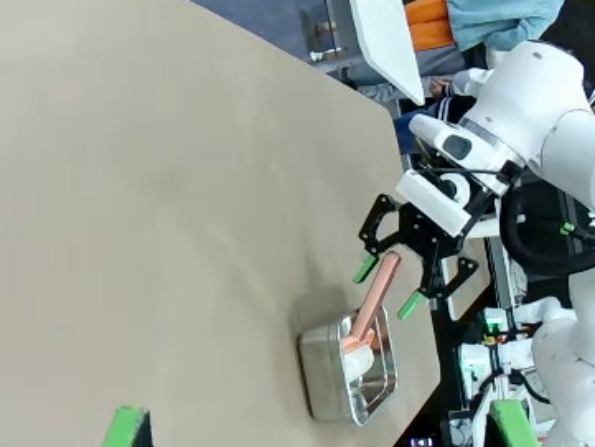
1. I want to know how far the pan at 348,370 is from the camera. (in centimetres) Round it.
66 cm
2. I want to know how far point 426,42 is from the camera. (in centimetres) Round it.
330 cm
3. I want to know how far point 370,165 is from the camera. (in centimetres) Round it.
103 cm
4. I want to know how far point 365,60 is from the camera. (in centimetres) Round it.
131 cm
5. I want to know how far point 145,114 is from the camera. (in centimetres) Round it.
48 cm
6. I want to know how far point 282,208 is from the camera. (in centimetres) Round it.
69 cm
